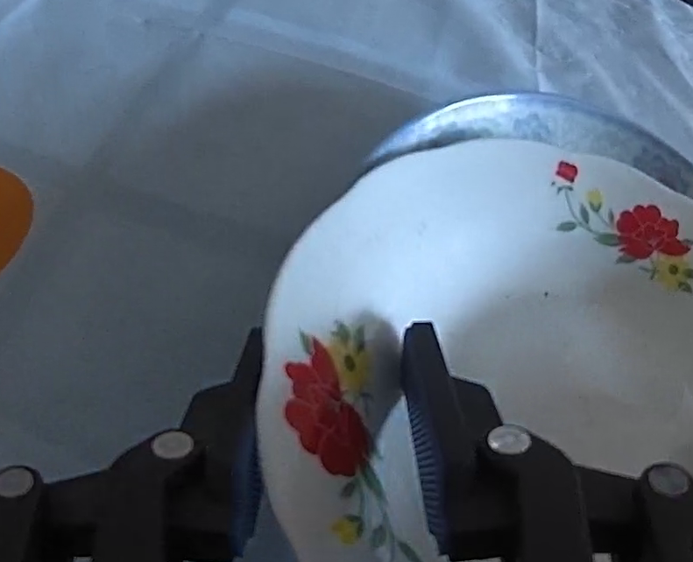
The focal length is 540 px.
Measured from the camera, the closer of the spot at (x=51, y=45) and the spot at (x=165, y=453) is the spot at (x=165, y=453).
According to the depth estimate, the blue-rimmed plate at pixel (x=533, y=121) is 0.172 m from the camera.
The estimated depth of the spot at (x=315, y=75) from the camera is 0.203 m.
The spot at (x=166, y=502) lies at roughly 0.070 m from the camera.
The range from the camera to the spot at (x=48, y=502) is 0.070 m.
